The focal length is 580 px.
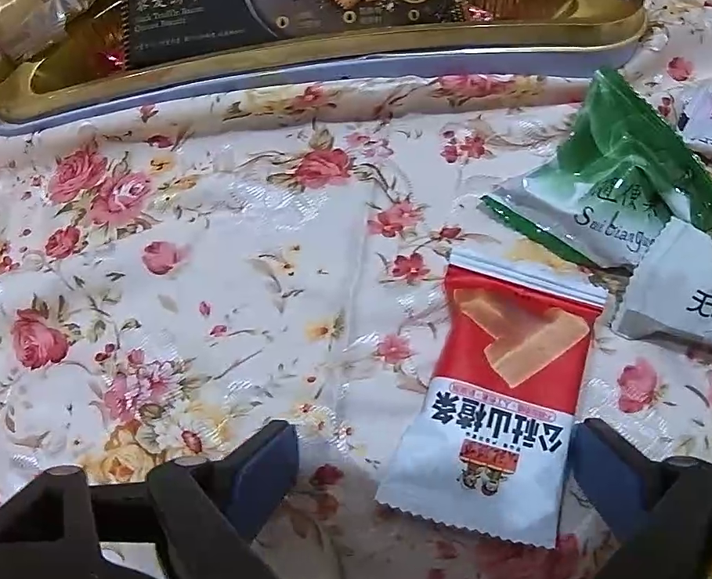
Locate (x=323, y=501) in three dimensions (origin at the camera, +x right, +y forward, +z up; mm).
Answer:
(-10, 156, -59)

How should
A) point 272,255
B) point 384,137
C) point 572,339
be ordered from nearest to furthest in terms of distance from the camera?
1. point 572,339
2. point 272,255
3. point 384,137

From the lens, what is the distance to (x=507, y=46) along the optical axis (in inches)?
7.86

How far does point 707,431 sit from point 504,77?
0.478 feet

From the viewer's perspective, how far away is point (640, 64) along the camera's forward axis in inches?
8.39

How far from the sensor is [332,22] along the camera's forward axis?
0.671 ft

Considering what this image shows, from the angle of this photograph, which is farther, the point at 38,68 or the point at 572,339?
the point at 38,68

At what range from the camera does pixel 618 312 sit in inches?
6.45

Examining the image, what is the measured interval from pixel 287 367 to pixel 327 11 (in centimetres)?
13.1

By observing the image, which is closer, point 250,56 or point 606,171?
point 606,171

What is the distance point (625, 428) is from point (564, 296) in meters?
0.044

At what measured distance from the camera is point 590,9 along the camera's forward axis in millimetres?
196

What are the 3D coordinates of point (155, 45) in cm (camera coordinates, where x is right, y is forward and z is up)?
(-8.2, 20.9, 9.6)

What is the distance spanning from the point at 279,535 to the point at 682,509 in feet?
0.364

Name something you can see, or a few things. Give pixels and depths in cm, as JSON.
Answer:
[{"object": "red-and-white packet", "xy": [494, 405], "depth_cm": 15.3}, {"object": "flowered cloth", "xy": [134, 272], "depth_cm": 19.8}, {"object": "full gold tray", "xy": [63, 80], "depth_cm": 22.3}]

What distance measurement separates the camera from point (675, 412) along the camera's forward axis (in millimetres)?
154

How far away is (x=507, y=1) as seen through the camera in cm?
21.0

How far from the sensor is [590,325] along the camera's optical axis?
16.1 centimetres
